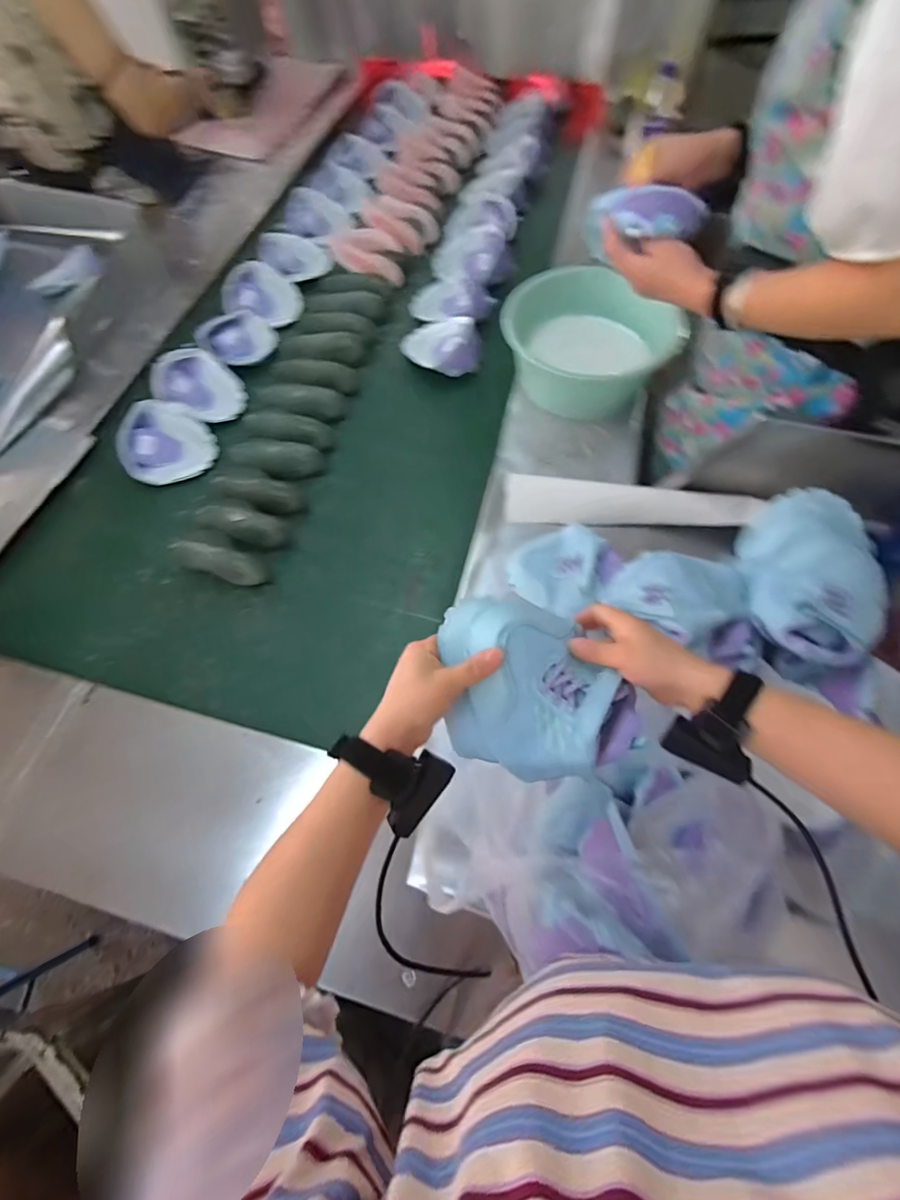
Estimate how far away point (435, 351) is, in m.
0.971
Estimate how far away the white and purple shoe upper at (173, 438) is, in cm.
91.9
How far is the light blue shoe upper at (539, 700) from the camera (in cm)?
41.8
